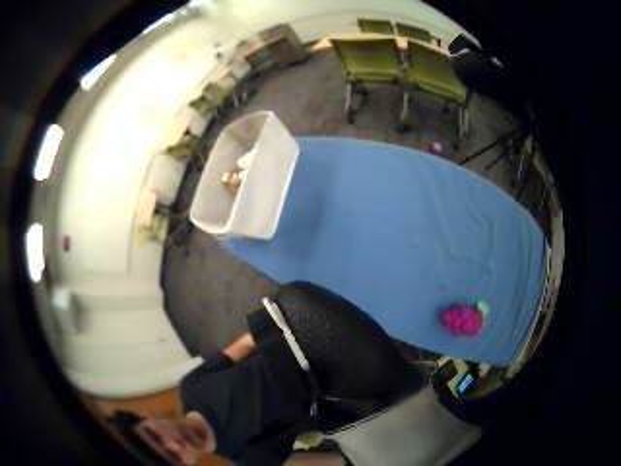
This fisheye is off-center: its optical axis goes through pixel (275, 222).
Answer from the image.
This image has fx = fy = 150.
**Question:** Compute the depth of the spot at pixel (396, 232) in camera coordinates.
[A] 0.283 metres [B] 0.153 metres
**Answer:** A

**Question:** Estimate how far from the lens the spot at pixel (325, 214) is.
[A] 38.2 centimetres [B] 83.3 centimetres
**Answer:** A

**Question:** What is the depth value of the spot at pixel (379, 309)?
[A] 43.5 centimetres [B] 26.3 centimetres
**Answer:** B

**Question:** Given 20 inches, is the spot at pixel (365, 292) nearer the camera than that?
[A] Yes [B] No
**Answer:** A

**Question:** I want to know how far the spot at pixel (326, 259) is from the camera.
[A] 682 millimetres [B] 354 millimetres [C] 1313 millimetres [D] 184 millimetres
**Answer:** B

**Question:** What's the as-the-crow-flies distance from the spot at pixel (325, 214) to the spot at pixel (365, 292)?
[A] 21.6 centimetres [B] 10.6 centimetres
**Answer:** A

